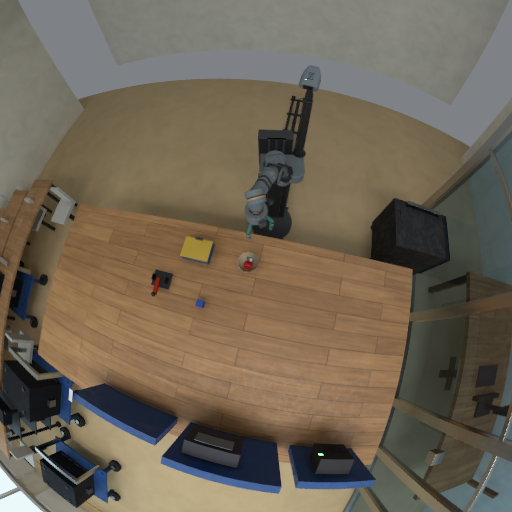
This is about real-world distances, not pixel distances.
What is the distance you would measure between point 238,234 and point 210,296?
51.6cm

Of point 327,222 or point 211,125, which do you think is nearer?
point 327,222

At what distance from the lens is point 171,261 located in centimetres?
171.2

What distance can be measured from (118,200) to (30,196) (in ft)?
5.17

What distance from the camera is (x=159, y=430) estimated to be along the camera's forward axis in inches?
42.38

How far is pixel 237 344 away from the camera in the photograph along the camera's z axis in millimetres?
1517

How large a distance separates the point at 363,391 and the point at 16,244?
4.38m

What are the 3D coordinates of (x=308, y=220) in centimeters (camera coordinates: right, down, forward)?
(62.6, -42.4, 267.2)

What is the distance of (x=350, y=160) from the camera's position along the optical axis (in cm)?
294.4

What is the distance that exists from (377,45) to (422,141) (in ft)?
8.91

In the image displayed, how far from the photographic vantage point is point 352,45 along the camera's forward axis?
3394 mm

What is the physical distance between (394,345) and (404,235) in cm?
101.3

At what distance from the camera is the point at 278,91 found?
349.1 cm

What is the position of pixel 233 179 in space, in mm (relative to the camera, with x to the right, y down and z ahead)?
(-294, -1000, 2881)

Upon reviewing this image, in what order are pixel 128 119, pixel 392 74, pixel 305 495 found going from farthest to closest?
pixel 392 74
pixel 128 119
pixel 305 495

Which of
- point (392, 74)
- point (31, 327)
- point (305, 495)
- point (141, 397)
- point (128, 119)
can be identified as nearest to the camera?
point (141, 397)

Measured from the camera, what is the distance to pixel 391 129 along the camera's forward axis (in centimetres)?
318.1

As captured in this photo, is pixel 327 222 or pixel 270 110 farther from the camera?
pixel 270 110

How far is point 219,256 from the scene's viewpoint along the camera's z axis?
1711 mm

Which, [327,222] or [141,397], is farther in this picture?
[327,222]

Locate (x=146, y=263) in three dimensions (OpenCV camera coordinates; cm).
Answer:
(-88.5, 6.1, 171.4)

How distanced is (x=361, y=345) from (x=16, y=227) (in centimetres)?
450.4

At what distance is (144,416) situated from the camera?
118.3cm
